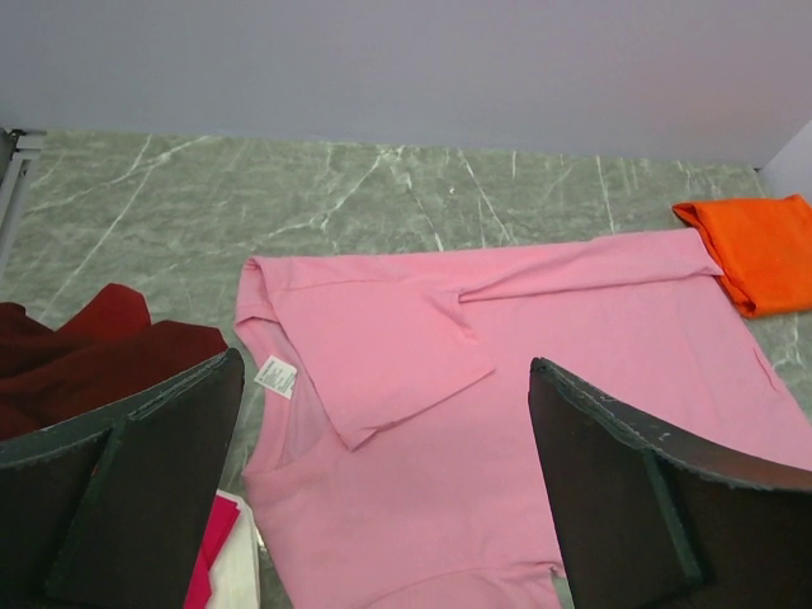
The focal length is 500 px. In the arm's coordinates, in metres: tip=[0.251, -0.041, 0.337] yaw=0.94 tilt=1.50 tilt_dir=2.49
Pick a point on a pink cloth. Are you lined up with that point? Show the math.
Pink cloth: pixel (393, 478)
Going straight down, the gripper lands at: (316, 550)
Offset right in the image ≈ 0.063 m
Offset up in the image ≈ 0.062 m
Image right, in the arm's axes = (cos(yaw), sin(yaw)) = (cos(0.94), sin(0.94)) = (0.590, 0.808)
Image up, in the arm's axes = (-sin(yaw), cos(yaw)) = (-0.808, 0.590)
Move = offset right × image right + offset up × image up = 0.063 × (0.590, 0.808) + 0.062 × (-0.808, 0.590) = (-0.013, 0.087) m
Target = tip + move = (0.251, -0.041) + (-0.013, 0.087) = (0.238, 0.046) m
Distance to move = √((-0.013)² + 0.087²) = 0.088 m
Lined up (within 0.02 m)? 0.088 ≥ 0.02, so no
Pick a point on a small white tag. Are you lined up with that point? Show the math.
Small white tag: pixel (277, 374)
Going straight down, the gripper lands at: (316, 550)
Offset right in the image ≈ -0.055 m
Offset up in the image ≈ 0.153 m
Image right, in the arm's axes = (cos(yaw), sin(yaw)) = (cos(0.94), sin(0.94)) = (0.590, 0.808)
Image up, in the arm's axes = (-sin(yaw), cos(yaw)) = (-0.808, 0.590)
Move = offset right × image right + offset up × image up = -0.055 × (0.590, 0.808) + 0.153 × (-0.808, 0.590) = (-0.156, 0.046) m
Target = tip + move = (0.251, -0.041) + (-0.156, 0.046) = (0.095, 0.005) m
Distance to move = √((-0.156)² + 0.046²) = 0.163 m
Lined up (within 0.02 m)? 0.163 ≥ 0.02, so no
